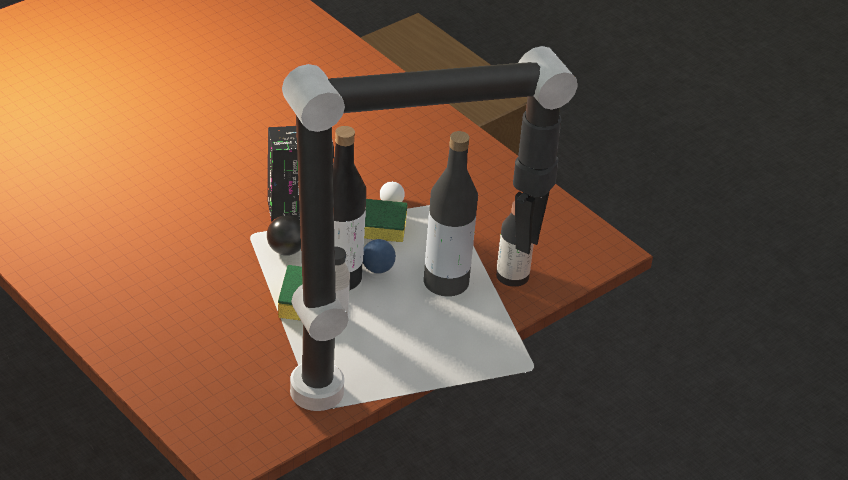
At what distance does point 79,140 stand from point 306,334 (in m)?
0.763

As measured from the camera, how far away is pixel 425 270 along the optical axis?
3.094m

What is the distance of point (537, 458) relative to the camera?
161.64 inches

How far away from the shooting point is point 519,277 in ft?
10.207

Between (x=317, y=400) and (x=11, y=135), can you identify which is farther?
(x=11, y=135)

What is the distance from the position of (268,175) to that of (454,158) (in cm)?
40.8

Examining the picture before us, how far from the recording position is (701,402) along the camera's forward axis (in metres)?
4.267

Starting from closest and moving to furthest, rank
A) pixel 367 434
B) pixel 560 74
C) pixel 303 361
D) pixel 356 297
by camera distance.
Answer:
pixel 560 74 → pixel 303 361 → pixel 356 297 → pixel 367 434

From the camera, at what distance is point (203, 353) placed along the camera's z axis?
2960 mm

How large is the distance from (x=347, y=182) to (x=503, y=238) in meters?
0.289

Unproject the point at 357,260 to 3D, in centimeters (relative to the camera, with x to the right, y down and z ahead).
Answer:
(-10.8, 3.3, 306.0)

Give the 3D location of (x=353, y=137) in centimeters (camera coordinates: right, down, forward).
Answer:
(-10.9, -15.9, 291.8)

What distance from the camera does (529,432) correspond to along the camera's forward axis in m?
4.163

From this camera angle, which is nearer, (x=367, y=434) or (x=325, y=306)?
(x=325, y=306)

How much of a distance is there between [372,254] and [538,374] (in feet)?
4.242

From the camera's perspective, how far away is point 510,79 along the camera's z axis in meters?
2.639

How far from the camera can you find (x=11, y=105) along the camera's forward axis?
11.190ft

